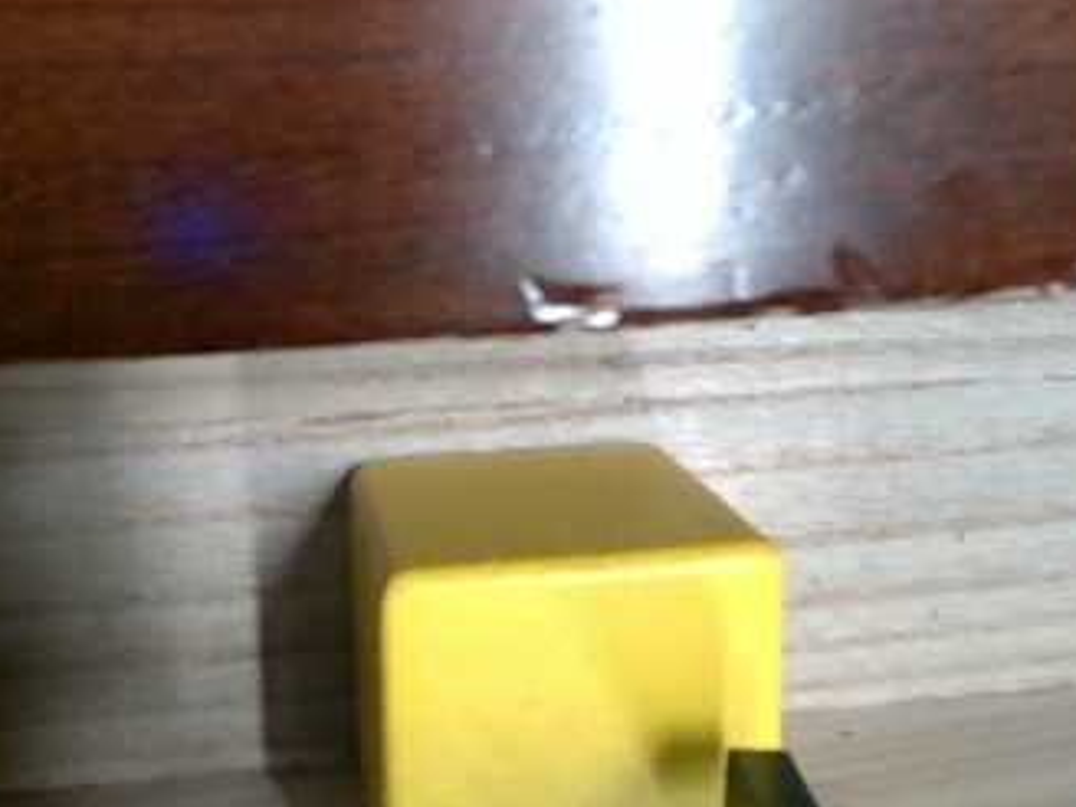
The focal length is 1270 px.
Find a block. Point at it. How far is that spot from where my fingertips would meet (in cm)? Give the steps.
Where the fingertips would meet: pixel (364, 778), depth ≈ 16.4 cm
Block: pixel (565, 608), depth ≈ 15.1 cm
Ahead = object depth - fingertip depth = 15.1 - 16.4 = -1.3 cm
Right of the fingertips ≈ 2.5 cm
Down from the fingertips ≈ -2.5 cm
Straight-line distance = √(ahead² + right² + down²) = √((-1.3)² + 2.5² + (-2.5)²) = 3.8 cm
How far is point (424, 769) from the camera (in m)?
0.152
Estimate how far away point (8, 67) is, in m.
0.096
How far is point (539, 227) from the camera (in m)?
0.104
